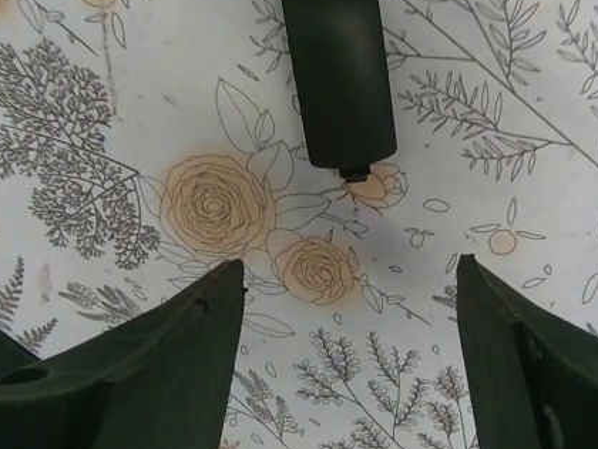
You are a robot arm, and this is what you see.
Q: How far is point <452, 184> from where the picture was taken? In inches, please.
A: The camera is 6.9in from point <452, 184>.
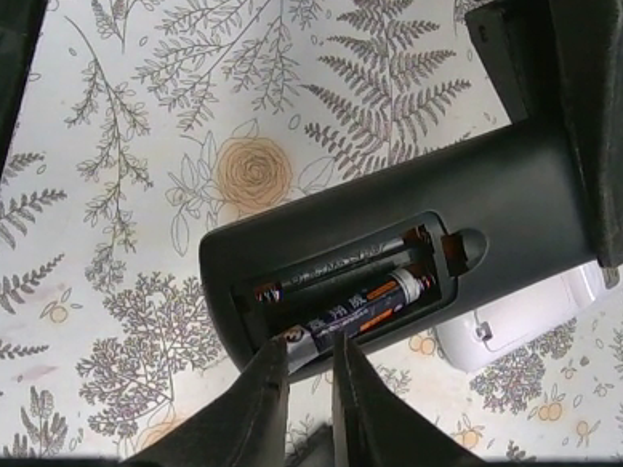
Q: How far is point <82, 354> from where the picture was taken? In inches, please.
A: The camera is 11.6in from point <82, 354>.
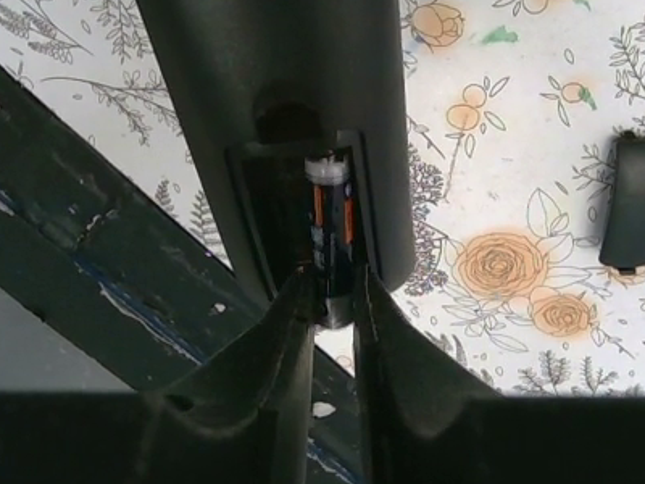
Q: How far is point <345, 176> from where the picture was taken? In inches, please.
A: The camera is 5.1in from point <345, 176>.
